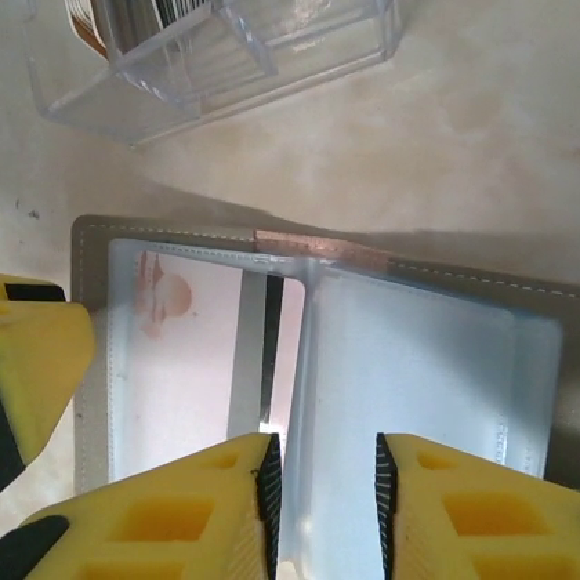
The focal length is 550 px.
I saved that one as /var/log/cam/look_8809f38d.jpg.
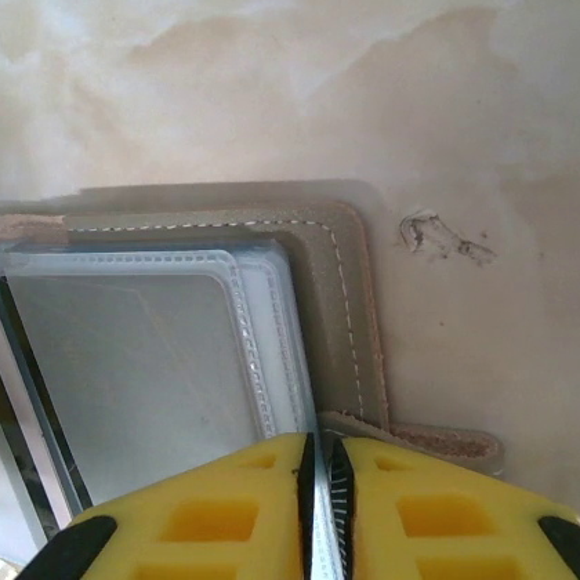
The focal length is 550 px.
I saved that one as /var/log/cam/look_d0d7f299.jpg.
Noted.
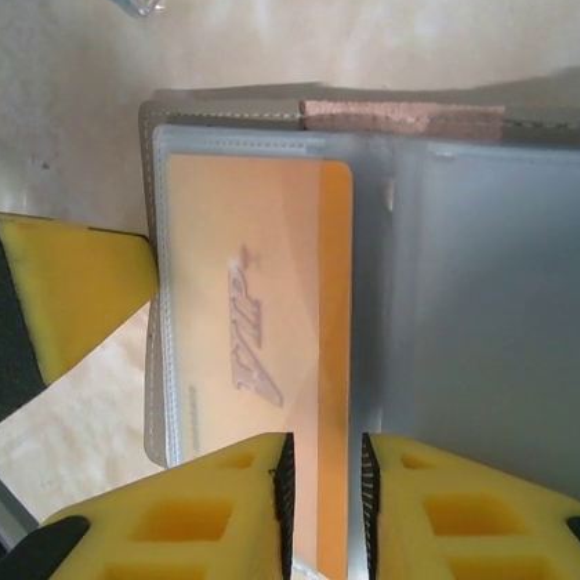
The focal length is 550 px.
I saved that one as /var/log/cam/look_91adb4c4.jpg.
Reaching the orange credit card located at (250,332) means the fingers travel 1.7 centimeters left, 0.6 centimeters up and 3.0 centimeters forward.
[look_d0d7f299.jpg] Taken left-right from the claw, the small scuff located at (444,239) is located 1.7 centimeters right.
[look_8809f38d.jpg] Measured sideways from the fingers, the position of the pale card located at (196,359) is 4.0 centimeters left.
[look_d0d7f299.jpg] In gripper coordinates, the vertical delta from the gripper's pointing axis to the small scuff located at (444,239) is 3.9 centimeters up.
